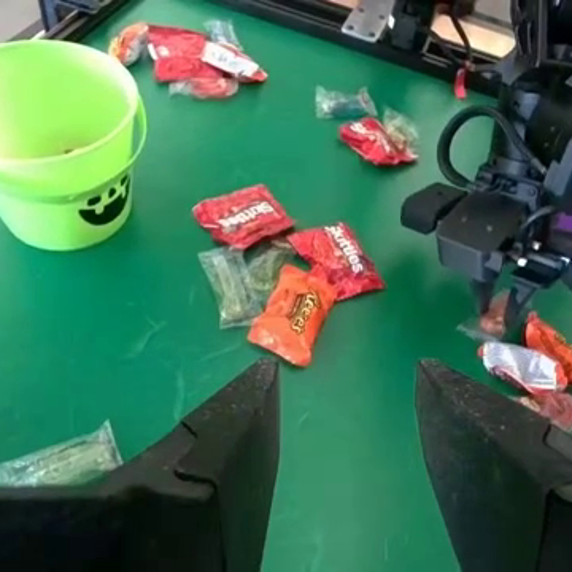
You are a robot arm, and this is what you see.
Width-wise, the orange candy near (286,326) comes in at 4.8 cm.
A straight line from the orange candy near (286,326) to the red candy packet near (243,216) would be 12.7 cm long.
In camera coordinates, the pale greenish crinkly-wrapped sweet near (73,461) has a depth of 34.5 cm.
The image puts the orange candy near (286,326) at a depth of 41.6 cm.
